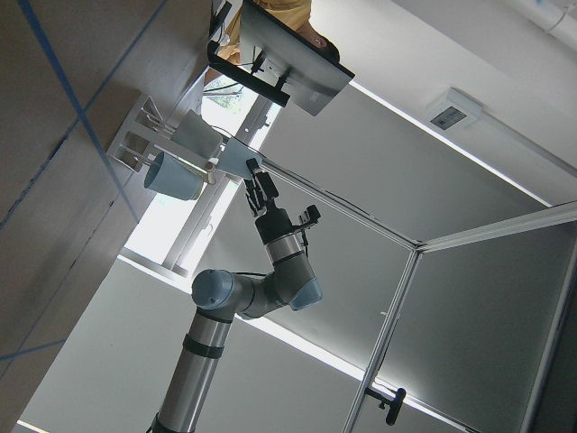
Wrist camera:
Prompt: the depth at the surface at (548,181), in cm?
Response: approx. 284.6 cm

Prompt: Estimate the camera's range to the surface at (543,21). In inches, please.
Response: approx. 87.6 in

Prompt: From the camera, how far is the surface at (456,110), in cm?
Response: approx. 255.5 cm

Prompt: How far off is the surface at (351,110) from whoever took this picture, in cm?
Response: approx. 293.4 cm

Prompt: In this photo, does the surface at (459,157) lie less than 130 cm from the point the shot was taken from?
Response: no

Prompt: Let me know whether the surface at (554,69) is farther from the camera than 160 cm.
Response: yes

